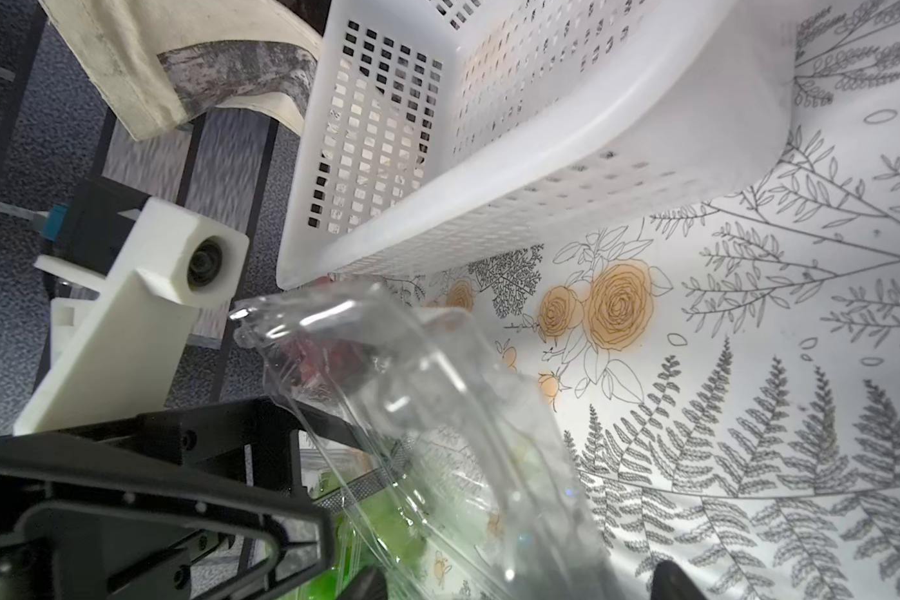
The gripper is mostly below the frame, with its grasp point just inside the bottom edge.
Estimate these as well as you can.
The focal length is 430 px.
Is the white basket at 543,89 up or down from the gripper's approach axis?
up
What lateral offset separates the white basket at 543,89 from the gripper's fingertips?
right by 1.8 centimetres
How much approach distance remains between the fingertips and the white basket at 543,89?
approx. 24.9 centimetres
